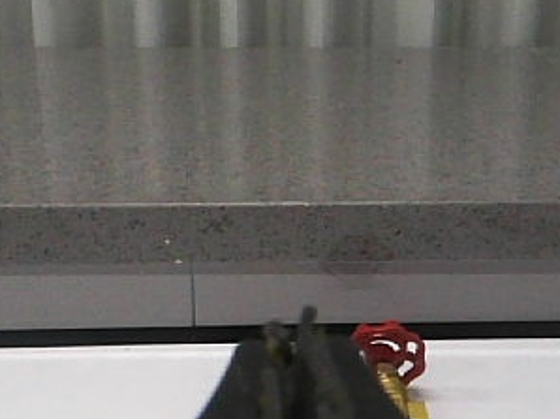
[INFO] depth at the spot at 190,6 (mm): 1160
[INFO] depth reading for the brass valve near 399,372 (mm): 546
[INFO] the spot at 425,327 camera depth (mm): 615
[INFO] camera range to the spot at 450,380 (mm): 559
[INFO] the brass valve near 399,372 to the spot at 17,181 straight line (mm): 281
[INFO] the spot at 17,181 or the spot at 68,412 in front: spot at 68,412
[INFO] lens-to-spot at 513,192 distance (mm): 590
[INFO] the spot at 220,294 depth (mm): 602
